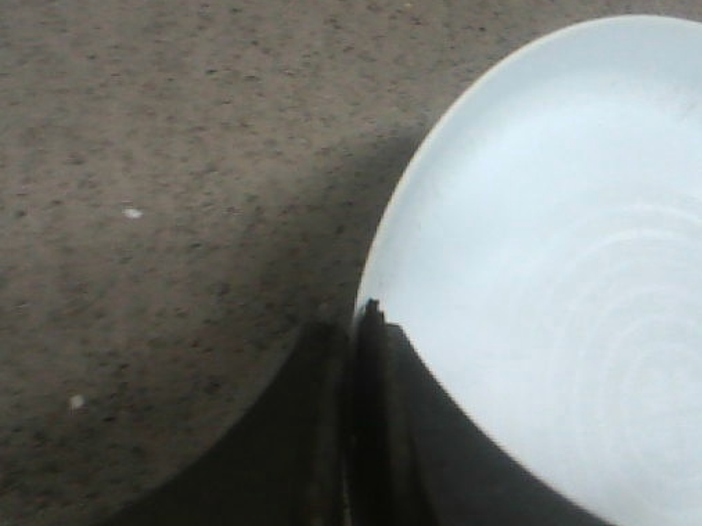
**Question:** How far away from the viewer does the spot at (128,285) sit (metres)?
**Answer:** 0.214 meters

**Question:** depth check: the spot at (218,481) vs the spot at (572,122), which is farther
**Answer:** The spot at (572,122)

**Question:** Q: distance between the spot at (218,481) and the spot at (572,122) (metres)?
**Answer:** 0.147 meters

